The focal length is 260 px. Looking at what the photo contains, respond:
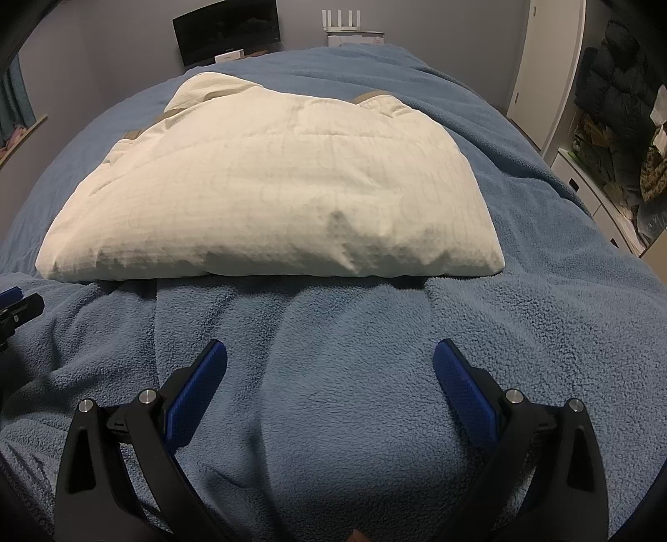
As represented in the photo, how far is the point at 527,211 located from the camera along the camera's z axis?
0.245m

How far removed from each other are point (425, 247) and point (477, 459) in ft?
0.434

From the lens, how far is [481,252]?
0.550 feet

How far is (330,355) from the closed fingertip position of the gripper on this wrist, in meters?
0.025

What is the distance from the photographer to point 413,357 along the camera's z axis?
0.133 meters

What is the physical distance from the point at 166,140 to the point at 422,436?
0.341 m

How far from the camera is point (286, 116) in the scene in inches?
8.81

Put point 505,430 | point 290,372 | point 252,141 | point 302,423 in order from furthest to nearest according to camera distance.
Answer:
point 252,141
point 290,372
point 302,423
point 505,430

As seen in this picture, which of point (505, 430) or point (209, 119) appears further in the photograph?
point (209, 119)

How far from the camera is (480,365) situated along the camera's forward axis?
0.109 metres

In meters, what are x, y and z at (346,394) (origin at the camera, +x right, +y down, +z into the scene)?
(0.007, 0.066, 0.126)

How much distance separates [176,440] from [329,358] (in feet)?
0.337

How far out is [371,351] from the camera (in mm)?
144

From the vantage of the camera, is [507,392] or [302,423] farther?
[302,423]

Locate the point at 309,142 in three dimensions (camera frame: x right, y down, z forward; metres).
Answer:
(-0.020, -0.103, 0.189)

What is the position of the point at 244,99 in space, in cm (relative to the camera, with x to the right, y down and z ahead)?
(-10.6, -20.1, 24.1)

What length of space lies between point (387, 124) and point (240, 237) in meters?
0.173

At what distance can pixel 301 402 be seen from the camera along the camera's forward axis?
0.422 feet

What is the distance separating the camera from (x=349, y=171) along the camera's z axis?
17.3cm

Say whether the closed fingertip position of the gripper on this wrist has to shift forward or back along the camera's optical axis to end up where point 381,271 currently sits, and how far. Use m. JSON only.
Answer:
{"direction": "forward", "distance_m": 0.045}

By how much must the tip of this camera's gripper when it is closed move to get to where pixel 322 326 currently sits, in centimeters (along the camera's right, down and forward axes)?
(-0.9, 0.0, 3.7)

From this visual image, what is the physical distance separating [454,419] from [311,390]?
0.079m

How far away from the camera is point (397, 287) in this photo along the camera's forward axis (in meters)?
0.180

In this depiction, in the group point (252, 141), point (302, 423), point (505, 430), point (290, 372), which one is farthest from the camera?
point (252, 141)

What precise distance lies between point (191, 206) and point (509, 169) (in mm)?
409

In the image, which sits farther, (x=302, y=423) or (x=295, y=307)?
(x=295, y=307)

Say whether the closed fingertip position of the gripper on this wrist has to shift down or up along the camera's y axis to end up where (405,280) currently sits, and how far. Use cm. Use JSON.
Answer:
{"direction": "up", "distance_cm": 2.9}
